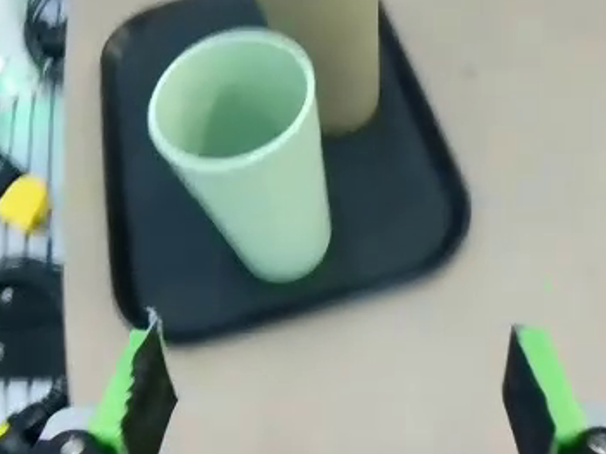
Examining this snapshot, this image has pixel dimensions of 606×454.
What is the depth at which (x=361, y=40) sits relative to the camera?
1.314 ft

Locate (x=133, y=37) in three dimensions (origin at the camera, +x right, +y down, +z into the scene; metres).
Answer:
(-0.166, -0.182, 0.574)

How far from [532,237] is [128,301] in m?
0.291

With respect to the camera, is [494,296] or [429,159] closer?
[494,296]

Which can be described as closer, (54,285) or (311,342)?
(311,342)

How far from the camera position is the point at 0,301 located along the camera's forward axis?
0.623 meters

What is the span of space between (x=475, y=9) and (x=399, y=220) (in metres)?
0.225

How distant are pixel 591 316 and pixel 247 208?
0.782 feet

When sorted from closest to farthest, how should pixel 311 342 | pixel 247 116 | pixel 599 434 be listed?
pixel 599 434 → pixel 247 116 → pixel 311 342

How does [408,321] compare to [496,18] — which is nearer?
[408,321]

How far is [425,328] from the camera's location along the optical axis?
15.95 inches

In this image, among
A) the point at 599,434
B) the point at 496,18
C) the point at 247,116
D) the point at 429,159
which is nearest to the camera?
the point at 599,434

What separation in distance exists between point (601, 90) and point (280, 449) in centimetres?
37.1

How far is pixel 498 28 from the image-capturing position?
51.1cm

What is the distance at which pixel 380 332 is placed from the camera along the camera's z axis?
1.344ft

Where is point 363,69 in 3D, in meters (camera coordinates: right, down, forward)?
(0.042, -0.110, 0.429)

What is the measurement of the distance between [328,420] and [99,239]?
22.8 centimetres

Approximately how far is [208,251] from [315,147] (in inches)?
6.16

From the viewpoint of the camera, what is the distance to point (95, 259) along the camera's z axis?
471 mm

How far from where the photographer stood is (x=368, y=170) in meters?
0.465

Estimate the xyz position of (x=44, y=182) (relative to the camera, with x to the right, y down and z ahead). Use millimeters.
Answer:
(-312, -49, 709)

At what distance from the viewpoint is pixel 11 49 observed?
0.774 m

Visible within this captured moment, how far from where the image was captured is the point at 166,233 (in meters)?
0.468
